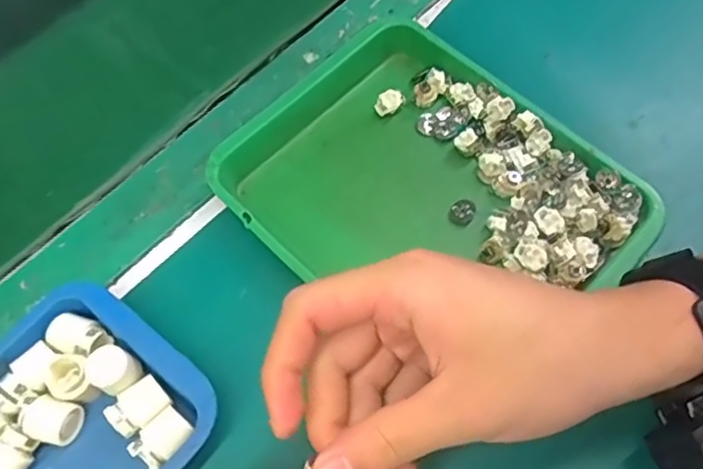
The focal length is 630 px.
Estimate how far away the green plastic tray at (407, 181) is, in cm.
35.4
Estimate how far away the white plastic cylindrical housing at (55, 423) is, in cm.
31.0
